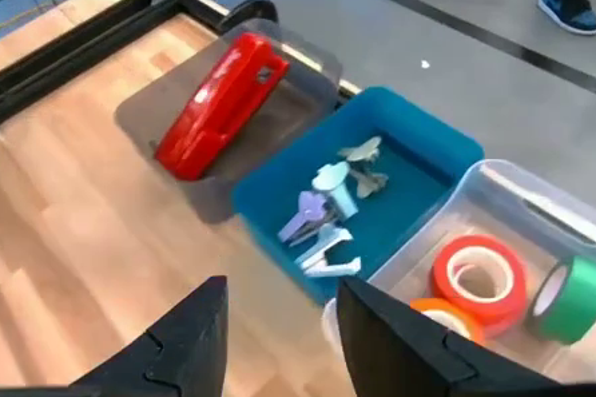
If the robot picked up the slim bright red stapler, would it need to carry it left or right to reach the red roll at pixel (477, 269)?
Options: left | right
right
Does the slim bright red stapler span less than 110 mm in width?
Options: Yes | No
Yes
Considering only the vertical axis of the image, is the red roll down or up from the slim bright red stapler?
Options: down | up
down
